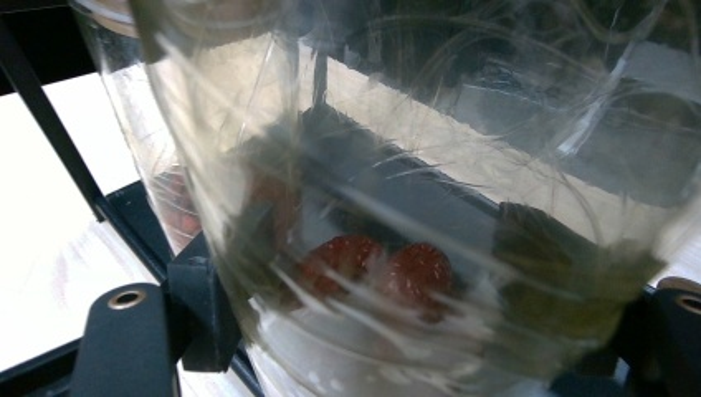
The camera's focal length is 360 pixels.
The spot at pixel (25, 328) from the spot at pixel (53, 138), distance? [meters] Leave out the unit. Answer: 0.102
The spot at pixel (43, 113) from the spot at pixel (184, 293), distance? [meters] Leave out the unit. Answer: 0.185
The spot at pixel (23, 273) from the spot at pixel (118, 230), distance? [meters] Leave out the unit. Answer: 0.057
From this vantage point, how far off is the spot at pixel (53, 138)? [meters] Leave out the unit. Answer: 0.197
